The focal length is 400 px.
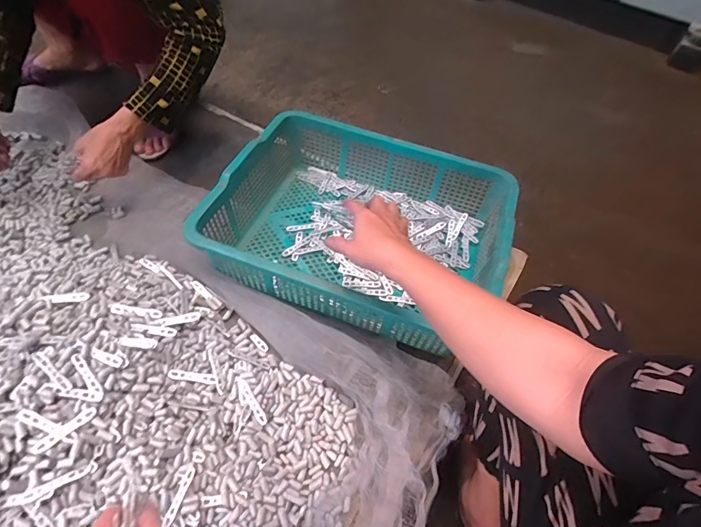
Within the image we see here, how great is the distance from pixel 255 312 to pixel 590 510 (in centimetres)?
47.6

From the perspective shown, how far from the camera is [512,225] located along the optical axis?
0.641 m

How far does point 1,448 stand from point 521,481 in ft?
1.844

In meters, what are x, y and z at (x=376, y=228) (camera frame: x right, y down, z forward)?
(0.030, -0.040, 0.460)

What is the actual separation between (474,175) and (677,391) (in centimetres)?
59.1

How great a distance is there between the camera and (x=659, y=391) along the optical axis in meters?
0.247

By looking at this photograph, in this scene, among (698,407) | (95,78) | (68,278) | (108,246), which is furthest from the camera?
(95,78)

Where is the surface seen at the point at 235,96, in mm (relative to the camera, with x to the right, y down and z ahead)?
(-370, -538, 1299)

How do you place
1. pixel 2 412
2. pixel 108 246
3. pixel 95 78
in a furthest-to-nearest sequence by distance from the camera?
pixel 95 78, pixel 108 246, pixel 2 412

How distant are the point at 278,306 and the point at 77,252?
15.18 inches

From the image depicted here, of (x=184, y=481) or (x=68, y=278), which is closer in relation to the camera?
(x=184, y=481)

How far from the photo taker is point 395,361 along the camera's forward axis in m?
0.602

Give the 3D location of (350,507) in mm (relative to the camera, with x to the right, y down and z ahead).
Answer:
(0, 307, 499)

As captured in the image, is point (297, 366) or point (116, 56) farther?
point (116, 56)

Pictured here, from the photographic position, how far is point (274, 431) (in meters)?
0.544

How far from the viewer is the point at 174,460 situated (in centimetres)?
50.0

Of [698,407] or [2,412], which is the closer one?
[698,407]

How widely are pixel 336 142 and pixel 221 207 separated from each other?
0.934 feet

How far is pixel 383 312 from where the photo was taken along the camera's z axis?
0.546 m

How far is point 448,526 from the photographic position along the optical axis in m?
0.619

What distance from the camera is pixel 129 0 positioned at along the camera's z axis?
2.049 feet

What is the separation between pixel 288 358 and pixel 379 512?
0.776 ft

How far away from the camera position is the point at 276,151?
0.826m
